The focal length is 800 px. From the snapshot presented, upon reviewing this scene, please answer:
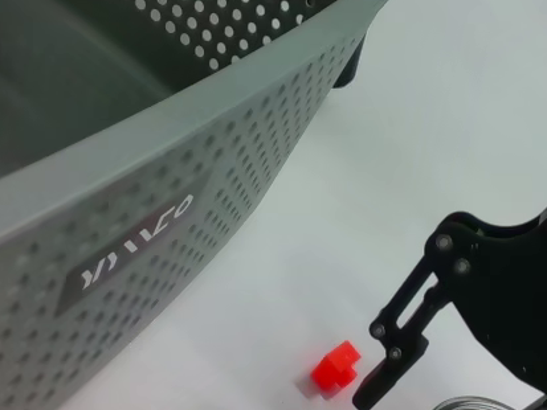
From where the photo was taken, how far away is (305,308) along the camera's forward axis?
1.208 feet

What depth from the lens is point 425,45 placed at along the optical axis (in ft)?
1.96

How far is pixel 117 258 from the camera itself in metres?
0.21

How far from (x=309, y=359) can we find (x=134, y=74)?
0.18m

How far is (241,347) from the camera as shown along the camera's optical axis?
13.37 inches

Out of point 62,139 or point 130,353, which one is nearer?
point 130,353

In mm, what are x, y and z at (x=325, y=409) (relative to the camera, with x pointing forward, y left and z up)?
(335, -21, -84)

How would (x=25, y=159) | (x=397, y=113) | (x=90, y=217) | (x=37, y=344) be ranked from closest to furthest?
1. (x=90, y=217)
2. (x=37, y=344)
3. (x=25, y=159)
4. (x=397, y=113)

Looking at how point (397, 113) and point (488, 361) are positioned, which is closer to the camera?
point (488, 361)

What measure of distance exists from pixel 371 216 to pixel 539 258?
8.24 inches

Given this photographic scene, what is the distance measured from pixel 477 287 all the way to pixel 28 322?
0.12 m

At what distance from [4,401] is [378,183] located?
0.911 feet

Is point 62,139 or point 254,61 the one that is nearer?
point 254,61

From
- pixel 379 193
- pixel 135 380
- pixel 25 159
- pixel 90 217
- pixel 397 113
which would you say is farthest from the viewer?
pixel 397 113

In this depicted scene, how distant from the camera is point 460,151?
1.689 ft

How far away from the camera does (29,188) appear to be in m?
0.14

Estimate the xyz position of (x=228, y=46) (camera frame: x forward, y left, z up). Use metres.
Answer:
(0.393, 0.022, 0.077)

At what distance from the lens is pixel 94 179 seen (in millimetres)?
151

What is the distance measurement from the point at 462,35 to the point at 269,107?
433 mm

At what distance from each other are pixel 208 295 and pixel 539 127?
0.33 metres

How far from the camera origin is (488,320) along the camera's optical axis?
0.24 meters

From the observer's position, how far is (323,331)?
36.4 cm

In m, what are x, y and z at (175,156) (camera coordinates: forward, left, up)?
(0.198, 0.024, 0.012)
